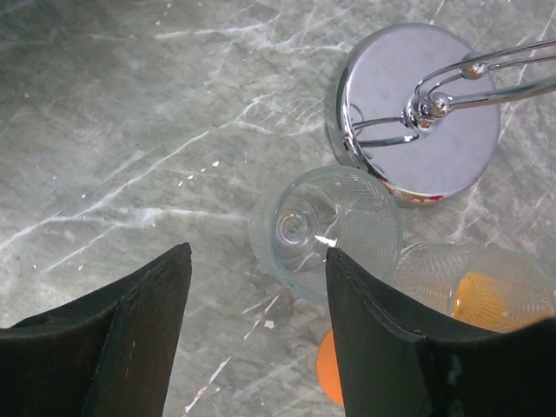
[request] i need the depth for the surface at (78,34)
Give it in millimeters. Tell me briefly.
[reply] Measured from the camera, the surface at (78,34) is 262mm away.
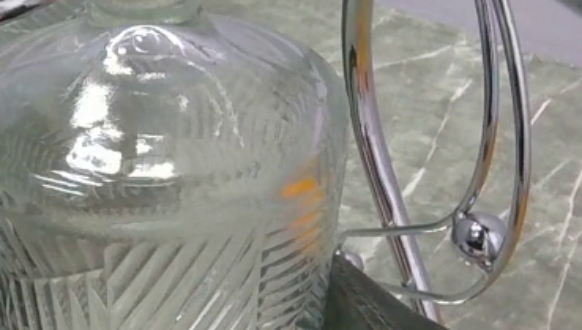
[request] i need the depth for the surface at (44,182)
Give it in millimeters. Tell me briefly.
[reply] Measured from the camera, the surface at (44,182) is 97mm away.
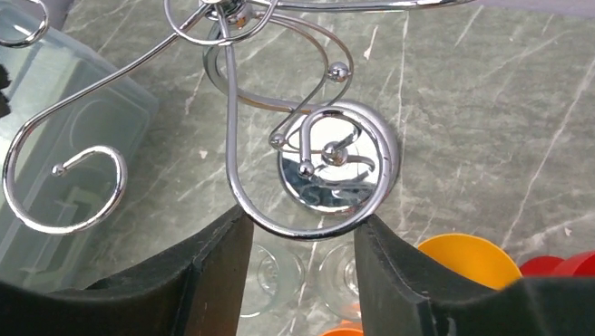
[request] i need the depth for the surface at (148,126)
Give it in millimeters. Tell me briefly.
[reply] Measured from the camera, the surface at (148,126) is 559mm away.
